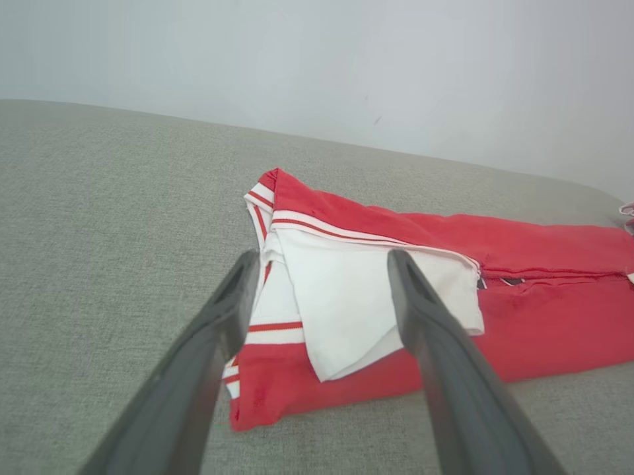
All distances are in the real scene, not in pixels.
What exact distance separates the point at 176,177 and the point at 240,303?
25.1 centimetres

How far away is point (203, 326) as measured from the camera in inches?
2.98

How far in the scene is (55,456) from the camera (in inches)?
5.49

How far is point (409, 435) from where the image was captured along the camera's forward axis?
0.584 ft

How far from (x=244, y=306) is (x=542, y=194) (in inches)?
20.40

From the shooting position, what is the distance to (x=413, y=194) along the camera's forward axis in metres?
0.360

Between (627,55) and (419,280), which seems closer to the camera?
(419,280)

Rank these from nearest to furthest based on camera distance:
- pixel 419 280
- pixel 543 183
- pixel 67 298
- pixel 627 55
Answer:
pixel 419 280, pixel 67 298, pixel 543 183, pixel 627 55

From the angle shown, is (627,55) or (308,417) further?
(627,55)

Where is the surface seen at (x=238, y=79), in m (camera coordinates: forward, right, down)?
(0.547, -0.132, -0.268)

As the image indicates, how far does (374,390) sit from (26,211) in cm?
27.9

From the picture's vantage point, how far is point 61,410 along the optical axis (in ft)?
0.499

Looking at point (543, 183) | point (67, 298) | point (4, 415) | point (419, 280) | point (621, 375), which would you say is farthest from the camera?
point (543, 183)

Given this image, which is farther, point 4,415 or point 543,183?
point 543,183

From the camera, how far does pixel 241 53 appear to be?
0.525 m

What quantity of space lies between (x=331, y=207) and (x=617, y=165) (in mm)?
836

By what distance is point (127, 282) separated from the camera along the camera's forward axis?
0.676 feet

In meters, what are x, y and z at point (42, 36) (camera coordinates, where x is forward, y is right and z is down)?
(0.482, -0.425, -0.312)

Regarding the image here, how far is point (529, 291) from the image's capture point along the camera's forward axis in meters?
0.252

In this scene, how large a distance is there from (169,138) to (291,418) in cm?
31.8

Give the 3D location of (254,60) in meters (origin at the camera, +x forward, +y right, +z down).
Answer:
(0.532, -0.103, -0.292)

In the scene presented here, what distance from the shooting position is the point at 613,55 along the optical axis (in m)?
0.567

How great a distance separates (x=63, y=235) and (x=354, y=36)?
50.4cm
